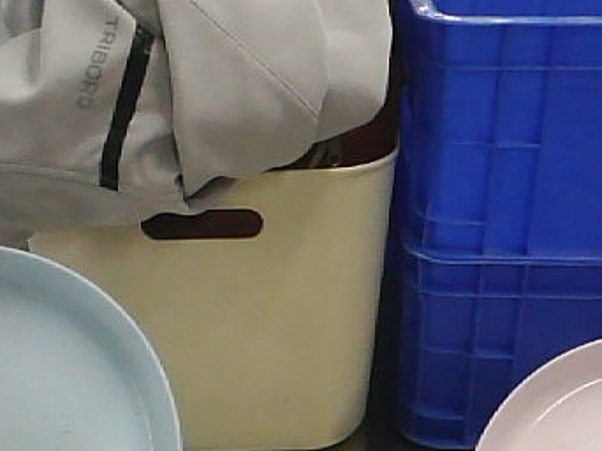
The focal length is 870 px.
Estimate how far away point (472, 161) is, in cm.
55.2
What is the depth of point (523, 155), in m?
0.55
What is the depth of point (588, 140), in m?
0.55
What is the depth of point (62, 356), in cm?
36.4
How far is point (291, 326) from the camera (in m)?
0.59
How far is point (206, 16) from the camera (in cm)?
42.4
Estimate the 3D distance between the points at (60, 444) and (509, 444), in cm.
19.8
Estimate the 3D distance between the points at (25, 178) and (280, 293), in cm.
19.6
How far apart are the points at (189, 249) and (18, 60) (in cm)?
15.9
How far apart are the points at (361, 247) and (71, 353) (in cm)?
25.0
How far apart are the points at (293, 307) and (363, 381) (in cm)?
9.1
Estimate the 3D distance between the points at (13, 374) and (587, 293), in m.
0.39
